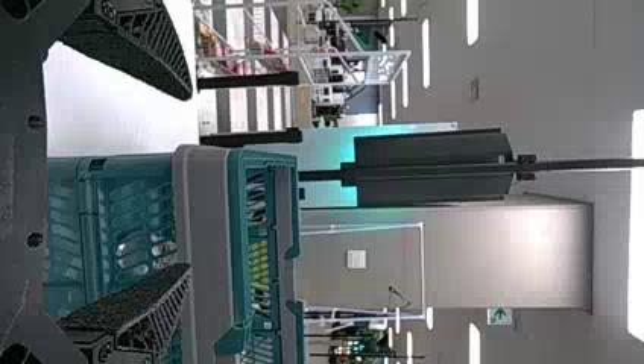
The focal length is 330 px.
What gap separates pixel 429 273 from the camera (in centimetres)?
225.9

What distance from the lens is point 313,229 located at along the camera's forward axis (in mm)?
2302

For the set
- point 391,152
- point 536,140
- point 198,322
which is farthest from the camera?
point 536,140

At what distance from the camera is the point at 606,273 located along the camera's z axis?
202.1 centimetres

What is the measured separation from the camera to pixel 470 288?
2.24 meters

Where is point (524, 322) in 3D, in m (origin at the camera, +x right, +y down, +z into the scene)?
(1.842, 1.291, 2.961)

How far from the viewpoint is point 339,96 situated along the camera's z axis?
6358 mm

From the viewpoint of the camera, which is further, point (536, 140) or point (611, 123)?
point (536, 140)

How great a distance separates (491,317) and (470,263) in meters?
1.40

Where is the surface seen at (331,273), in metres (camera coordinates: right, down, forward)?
(0.068, 0.655, 2.312)

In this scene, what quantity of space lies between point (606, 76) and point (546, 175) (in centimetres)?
85.1

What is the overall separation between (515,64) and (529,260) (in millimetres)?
1962

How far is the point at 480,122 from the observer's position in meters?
3.88

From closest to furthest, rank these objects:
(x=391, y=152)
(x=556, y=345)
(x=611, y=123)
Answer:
(x=391, y=152) < (x=611, y=123) < (x=556, y=345)

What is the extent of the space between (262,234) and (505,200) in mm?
2364

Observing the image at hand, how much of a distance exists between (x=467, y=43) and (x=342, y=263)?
3.61 metres

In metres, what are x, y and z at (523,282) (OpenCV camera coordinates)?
(1.357, 0.691, 2.201)

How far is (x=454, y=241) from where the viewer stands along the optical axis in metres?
2.23

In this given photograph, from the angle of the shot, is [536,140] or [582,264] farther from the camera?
[536,140]

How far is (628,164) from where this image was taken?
1376 millimetres

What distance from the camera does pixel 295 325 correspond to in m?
0.58

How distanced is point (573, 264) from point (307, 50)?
2189 mm

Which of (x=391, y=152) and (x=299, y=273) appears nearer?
(x=391, y=152)
